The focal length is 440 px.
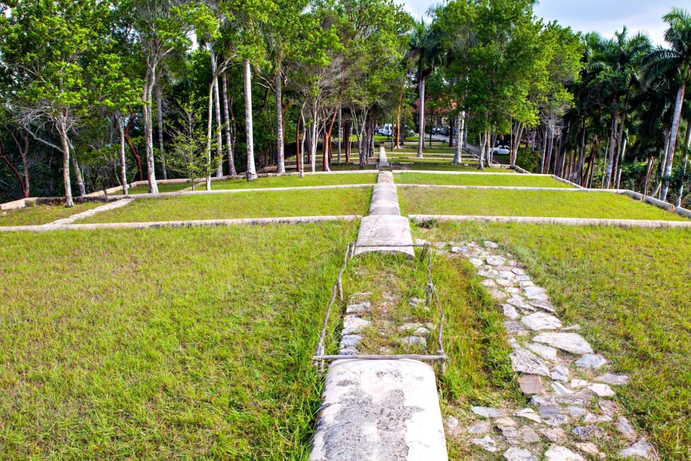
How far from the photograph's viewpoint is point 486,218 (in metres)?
8.37

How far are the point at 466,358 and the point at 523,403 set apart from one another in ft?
1.92

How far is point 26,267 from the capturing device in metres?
6.34

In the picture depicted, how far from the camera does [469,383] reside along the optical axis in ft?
10.9

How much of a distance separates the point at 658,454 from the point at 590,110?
88.4ft

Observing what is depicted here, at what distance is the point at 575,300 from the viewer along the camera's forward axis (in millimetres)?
4641

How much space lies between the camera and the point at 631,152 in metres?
27.3

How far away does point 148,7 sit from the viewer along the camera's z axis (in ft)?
44.4

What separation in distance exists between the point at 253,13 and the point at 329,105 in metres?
6.09

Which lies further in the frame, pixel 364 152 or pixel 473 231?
pixel 364 152

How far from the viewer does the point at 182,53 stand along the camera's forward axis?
16.1 metres

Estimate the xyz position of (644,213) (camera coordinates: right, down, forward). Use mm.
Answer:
(7029, -395, 10043)

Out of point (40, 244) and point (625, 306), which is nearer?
point (625, 306)

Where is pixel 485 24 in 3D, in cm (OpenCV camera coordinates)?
(606, -888, 1870)

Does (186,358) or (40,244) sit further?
(40,244)

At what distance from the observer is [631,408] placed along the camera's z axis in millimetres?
2947

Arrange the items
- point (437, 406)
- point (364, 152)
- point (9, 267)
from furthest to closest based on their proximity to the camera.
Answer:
point (364, 152)
point (9, 267)
point (437, 406)

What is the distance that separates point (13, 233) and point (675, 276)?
11.0 meters

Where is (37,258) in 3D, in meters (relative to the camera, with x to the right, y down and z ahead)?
(-4.68, 0.43, 6.78)

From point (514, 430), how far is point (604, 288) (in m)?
2.84

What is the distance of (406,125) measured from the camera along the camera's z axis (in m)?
48.5

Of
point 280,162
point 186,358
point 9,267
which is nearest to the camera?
point 186,358

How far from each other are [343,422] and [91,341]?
2575mm
